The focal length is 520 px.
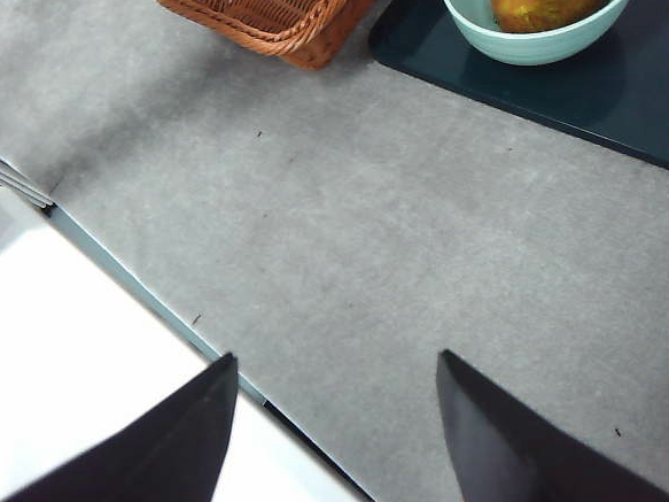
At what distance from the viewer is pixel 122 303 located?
1.349 ft

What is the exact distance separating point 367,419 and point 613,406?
133 mm

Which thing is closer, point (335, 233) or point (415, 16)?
point (335, 233)

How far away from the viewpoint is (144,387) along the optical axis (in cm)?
37.5

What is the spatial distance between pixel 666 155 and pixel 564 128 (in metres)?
0.060

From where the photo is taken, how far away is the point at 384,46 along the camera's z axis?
409 mm

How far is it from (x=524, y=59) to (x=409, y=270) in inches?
6.01

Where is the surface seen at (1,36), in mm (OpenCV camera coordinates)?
(-406, -262, 629)

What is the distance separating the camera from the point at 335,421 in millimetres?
318

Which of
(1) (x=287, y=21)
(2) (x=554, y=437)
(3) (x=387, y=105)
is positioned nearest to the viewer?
(2) (x=554, y=437)

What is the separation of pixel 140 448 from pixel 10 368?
0.422 meters

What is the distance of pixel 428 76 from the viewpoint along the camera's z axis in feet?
1.257

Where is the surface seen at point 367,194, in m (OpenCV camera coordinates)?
(0.024, -0.040, 0.369)

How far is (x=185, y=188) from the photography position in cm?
43.2

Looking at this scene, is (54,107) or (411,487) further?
(54,107)

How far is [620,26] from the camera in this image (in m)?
0.345

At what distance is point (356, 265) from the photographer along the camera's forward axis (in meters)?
0.351

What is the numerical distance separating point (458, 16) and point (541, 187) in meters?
0.119

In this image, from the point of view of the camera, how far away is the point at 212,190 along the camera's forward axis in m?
0.421

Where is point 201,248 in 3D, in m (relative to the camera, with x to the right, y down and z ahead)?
(-0.104, -0.002, 0.403)

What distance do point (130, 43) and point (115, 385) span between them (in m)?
0.350

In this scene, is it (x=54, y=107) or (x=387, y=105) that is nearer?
(x=387, y=105)

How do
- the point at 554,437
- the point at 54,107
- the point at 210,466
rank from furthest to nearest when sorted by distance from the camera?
the point at 54,107
the point at 210,466
the point at 554,437
